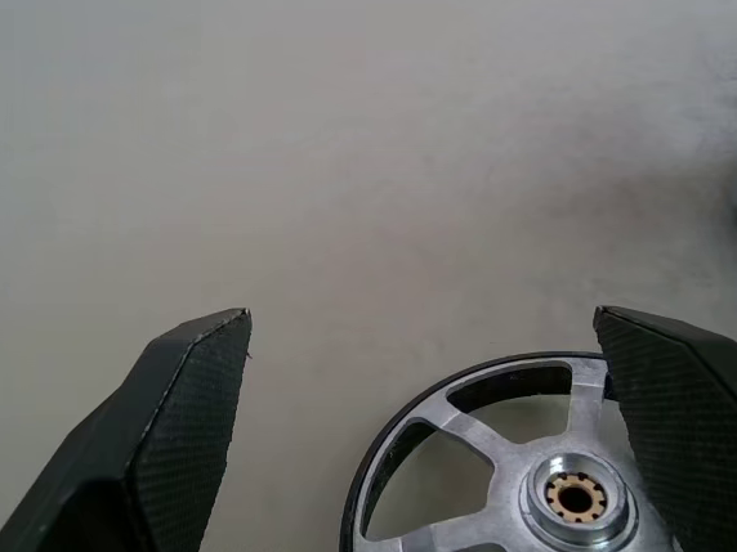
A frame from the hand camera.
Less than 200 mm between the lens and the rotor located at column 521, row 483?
yes
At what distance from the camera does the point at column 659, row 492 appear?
80 mm or so.
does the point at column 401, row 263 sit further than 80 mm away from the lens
yes
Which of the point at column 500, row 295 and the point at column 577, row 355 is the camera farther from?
It would be the point at column 500, row 295.
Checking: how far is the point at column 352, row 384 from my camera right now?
Roughly 132 mm from the viewpoint.
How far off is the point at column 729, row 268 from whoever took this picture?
I'd estimate 149 mm.
